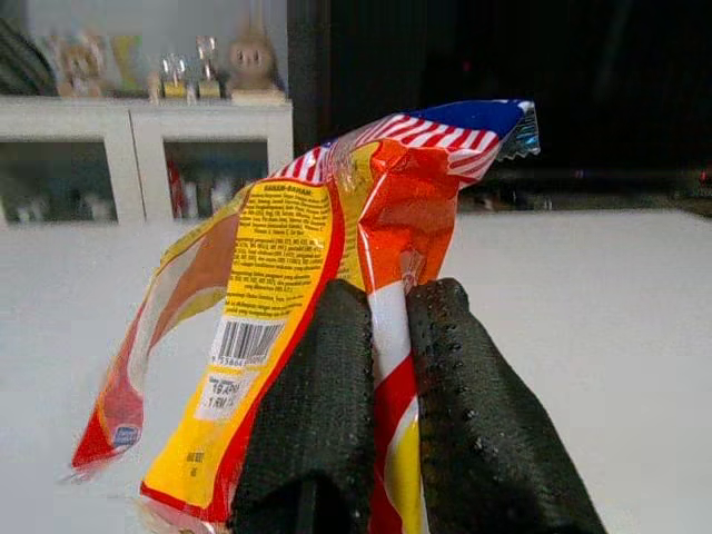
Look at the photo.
Determine whether the snack bag at (292, 277) is located at a distance greater than 200 millimeters from the camera. Return a boolean.
False
depth from camera for the point at (67, 73)
1081 millimeters
If you measured straight from the snack bag at (292, 277) to the point at (5, 90) with a ruler, what would you get?
1382 millimeters
At what distance from the camera does the point at (385, 339) appear?
81 millimeters
Depth reading at the point at (243, 244)?
146 millimeters
From where the camera is, is the point at (272, 415) the more distant one compared to the point at (5, 90)? Return a boolean.
False
Estimate how far from the lens the point at (223, 290) is.
151 millimeters
Q: distance between the point at (67, 73) and the point at (385, 339)?
1310 millimeters
